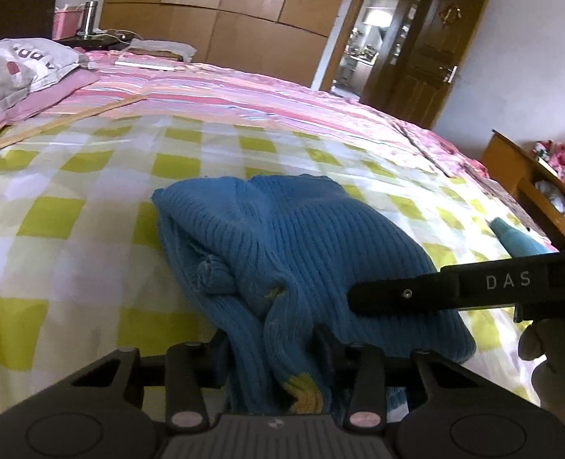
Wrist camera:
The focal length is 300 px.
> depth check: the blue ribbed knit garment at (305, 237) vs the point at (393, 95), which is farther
The point at (393, 95).
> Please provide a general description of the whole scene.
A bundled piece of fabric rests on a bed in a bedroom, with black gripper parts visible in the foreground. Other bedding and assorted items lie toward the far side of the bed. Wooden panels and an open doorway can be seen in the background.
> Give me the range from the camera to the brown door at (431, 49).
226.9 cm.
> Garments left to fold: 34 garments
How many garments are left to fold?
34 garments
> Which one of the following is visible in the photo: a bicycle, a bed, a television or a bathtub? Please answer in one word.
Bed
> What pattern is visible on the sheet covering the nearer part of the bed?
A checked pattern
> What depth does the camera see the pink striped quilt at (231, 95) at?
71.4 cm.
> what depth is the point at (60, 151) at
29.7 cm.
